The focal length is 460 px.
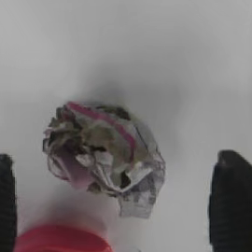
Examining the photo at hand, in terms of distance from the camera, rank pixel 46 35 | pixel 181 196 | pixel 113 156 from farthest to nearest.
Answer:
1. pixel 181 196
2. pixel 46 35
3. pixel 113 156

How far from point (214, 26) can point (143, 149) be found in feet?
0.184

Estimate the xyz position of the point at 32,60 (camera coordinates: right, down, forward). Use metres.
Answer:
(-0.036, -0.025, 0.173)

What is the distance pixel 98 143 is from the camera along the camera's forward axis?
152 millimetres

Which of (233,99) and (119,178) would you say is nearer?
(119,178)

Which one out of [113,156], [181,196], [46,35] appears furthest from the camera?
[181,196]

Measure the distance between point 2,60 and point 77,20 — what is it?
0.107ft

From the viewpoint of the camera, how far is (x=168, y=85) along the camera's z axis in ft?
0.589

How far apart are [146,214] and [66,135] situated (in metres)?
0.043

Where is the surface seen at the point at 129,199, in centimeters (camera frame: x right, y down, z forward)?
(0.1, 2.6, 17.0)

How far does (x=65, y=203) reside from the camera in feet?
0.620

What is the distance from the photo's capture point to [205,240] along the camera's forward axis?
0.647 feet

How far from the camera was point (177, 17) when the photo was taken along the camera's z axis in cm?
17.3

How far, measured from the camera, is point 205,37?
176 mm

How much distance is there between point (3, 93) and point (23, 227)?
0.055 m

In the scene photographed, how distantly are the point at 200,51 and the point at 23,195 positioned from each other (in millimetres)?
91

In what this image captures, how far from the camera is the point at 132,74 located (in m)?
0.178

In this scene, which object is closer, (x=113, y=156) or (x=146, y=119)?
(x=113, y=156)

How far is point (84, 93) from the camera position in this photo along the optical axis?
0.584 feet

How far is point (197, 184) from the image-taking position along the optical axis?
0.191m

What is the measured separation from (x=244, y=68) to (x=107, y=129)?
64mm

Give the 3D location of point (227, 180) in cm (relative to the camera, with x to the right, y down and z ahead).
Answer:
(2.3, 1.2, 10.7)
